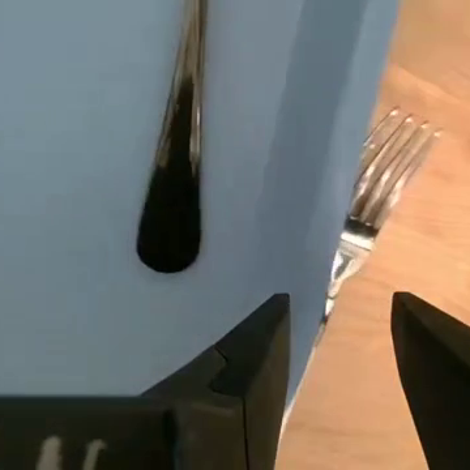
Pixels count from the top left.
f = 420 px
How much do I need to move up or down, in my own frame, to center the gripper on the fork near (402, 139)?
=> Up by 1.5 in.
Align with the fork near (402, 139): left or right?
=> Right.
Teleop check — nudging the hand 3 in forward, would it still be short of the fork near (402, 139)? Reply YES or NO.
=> NO.
